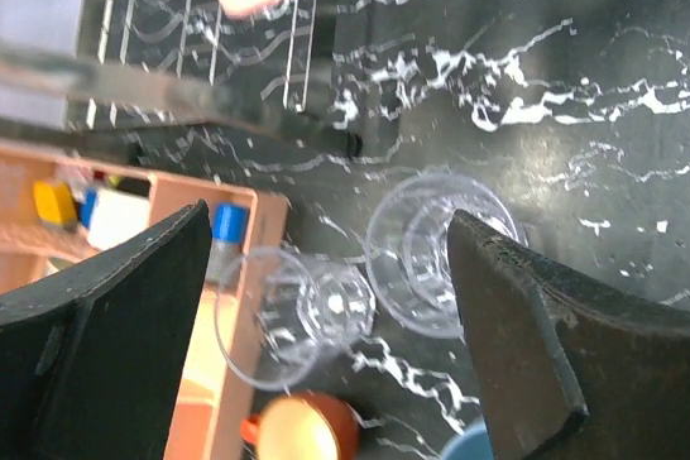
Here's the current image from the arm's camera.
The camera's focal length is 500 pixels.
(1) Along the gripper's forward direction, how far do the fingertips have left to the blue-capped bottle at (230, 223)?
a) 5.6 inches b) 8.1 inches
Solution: a
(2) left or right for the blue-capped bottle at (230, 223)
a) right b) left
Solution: b
